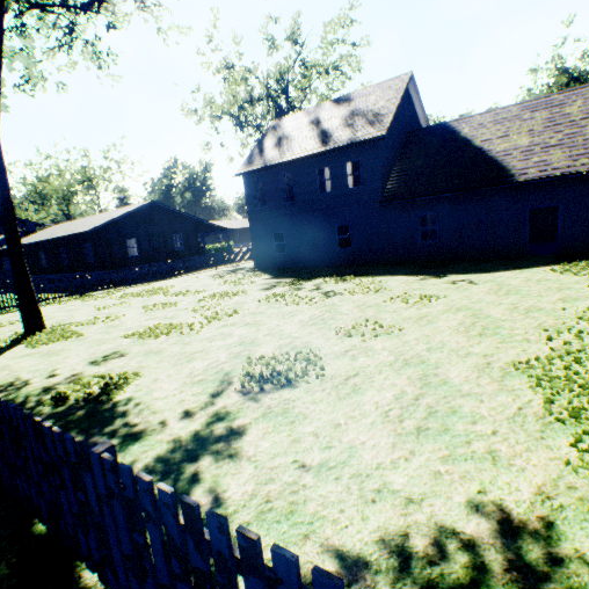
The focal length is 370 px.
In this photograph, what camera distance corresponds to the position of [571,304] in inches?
362

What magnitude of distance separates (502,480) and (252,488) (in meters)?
2.41

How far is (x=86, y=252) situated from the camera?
31.8 metres

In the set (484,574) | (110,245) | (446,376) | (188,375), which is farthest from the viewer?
(110,245)

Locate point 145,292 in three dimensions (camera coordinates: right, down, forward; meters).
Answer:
(-8.70, -0.11, 21.13)

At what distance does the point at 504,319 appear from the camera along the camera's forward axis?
8568mm

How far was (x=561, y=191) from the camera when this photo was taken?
16.8m

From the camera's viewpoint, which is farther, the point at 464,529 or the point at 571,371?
the point at 571,371

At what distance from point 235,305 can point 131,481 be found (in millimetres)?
12020

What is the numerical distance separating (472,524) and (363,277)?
47.6 feet

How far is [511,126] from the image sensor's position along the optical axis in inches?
790

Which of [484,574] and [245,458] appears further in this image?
[245,458]

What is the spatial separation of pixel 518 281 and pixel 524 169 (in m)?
7.99

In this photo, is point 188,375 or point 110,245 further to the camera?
point 110,245

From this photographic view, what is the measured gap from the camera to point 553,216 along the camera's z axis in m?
23.4

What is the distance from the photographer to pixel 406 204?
20590 mm

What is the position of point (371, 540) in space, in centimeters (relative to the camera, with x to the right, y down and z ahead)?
(61, 199, 302)

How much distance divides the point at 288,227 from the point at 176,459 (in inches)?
863

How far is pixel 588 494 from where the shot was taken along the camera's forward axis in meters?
3.31

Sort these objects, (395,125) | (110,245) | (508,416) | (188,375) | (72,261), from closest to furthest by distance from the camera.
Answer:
(508,416)
(188,375)
(395,125)
(110,245)
(72,261)

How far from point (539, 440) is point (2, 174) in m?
15.8

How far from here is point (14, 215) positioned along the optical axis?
490 inches

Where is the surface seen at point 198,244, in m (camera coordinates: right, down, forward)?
(-10.08, -5.27, 38.28)
